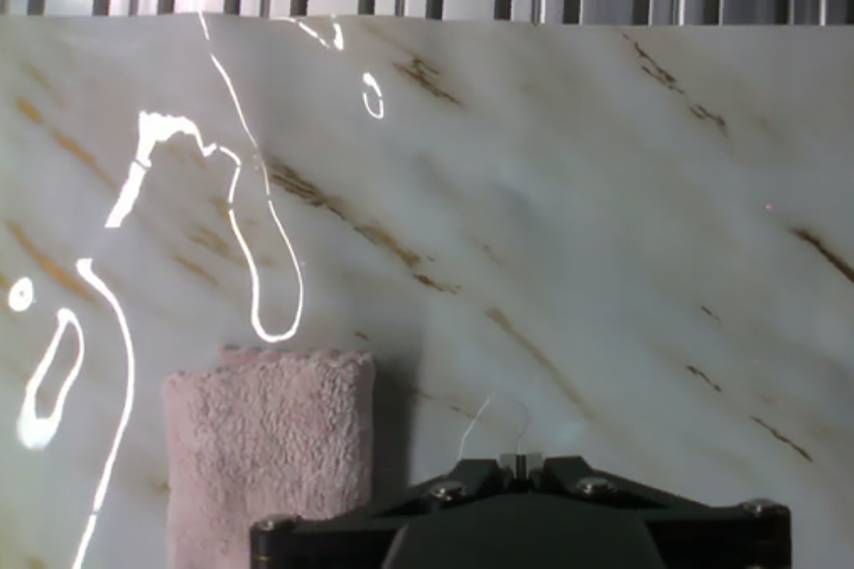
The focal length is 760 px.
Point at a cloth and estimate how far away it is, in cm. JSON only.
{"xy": [267, 451], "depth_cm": 37.0}
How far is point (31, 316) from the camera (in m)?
0.424
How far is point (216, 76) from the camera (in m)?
0.433
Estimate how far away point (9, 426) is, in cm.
41.9
